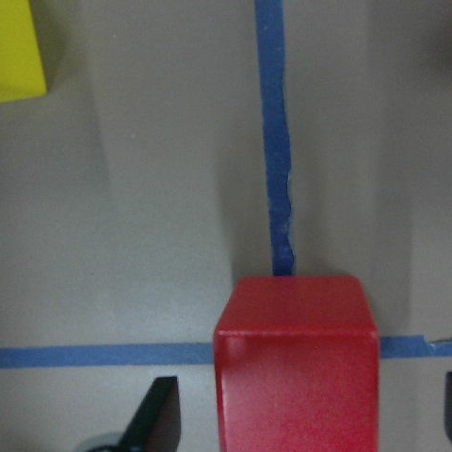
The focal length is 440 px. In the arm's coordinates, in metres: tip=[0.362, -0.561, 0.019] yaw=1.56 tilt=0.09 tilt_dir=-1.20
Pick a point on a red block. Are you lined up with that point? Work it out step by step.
Red block: at (296, 362)
Where the gripper would land: (309, 383)
Gap right in the picture ≈ -0.003 m
Gap up in the picture ≈ 0.022 m
Picture right, in the arm's axes = (cos(yaw), sin(yaw)) = (cos(1.56), sin(1.56)) = (0.011, 1.000)
Picture up, in the arm's axes = (-sin(yaw), cos(yaw)) = (-1.000, 0.011)
Move = gap right · picture right + gap up · picture up = -0.003 · (0.011, 1.000) + 0.022 · (-1.000, 0.011) = (-0.022, -0.003) m
Target = tip + move = (0.362, -0.561) + (-0.022, -0.003) = (0.340, -0.564) m
Distance to move = √((-0.022)² + (-0.003)²) = 0.022 m
Lined up (within 0.02 m)? 0.022 ≥ 0.02, so no
